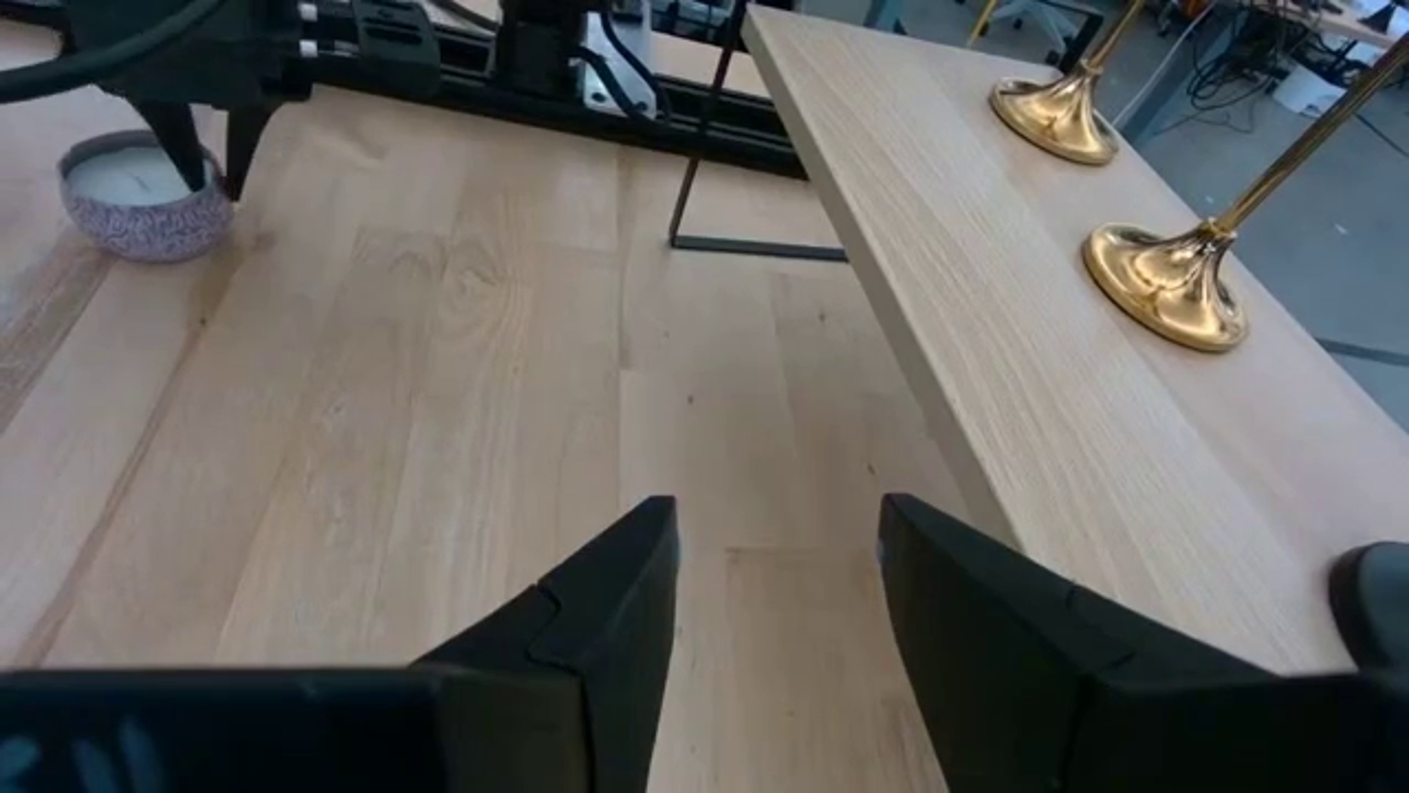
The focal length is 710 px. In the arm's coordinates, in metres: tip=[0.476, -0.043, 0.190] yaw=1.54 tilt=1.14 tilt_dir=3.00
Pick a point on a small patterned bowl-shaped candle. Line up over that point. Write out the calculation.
Small patterned bowl-shaped candle: pixel (135, 208)
Where the gripper would land: below the picture
Offset right in the picture ≈ -0.237 m
Offset up in the picture ≈ 0.210 m
Picture right, in the arm's axes = (cos(yaw), sin(yaw)) = (cos(1.54), sin(1.54)) = (0.031, 1.000)
Picture up, in the arm's axes = (-sin(yaw), cos(yaw)) = (-1.000, 0.031)
Move = offset right * picture right + offset up * picture up = -0.237 * (0.031, 1.000) + 0.210 * (-1.000, 0.031) = (-0.217, -0.230) m
Target = tip + move = (0.476, -0.043) + (-0.217, -0.230) = (0.259, -0.273) m
Distance to move = sqrt((-0.217)^2 + (-0.230)^2) = 0.316 m
Lined up before the move (within 0.02 m)? 0.316 >= 0.02, so no
